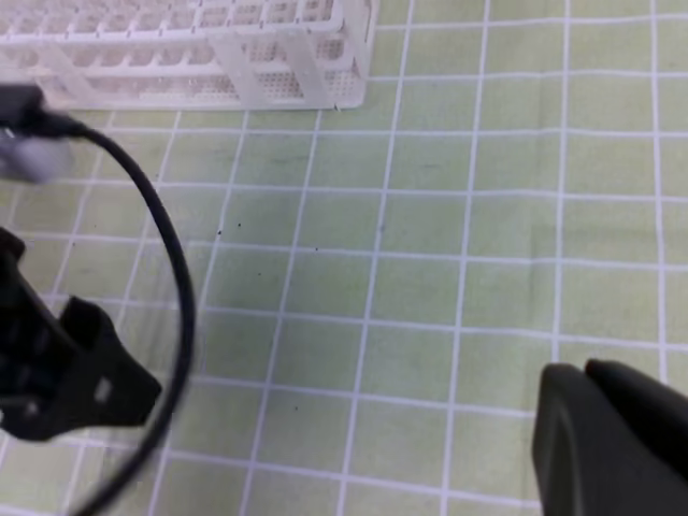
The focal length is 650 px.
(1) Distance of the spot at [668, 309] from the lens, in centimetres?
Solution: The spot at [668, 309] sits about 31.1 centimetres away.
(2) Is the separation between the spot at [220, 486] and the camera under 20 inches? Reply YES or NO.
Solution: YES
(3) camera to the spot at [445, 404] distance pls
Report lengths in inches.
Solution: 12.4 inches from the camera.
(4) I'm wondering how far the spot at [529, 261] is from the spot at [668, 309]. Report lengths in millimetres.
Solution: Around 66 millimetres.
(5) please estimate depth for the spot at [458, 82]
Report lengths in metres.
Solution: It's roughly 0.385 metres from the lens.
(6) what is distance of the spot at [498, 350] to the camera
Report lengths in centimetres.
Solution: It's 32.0 centimetres away.
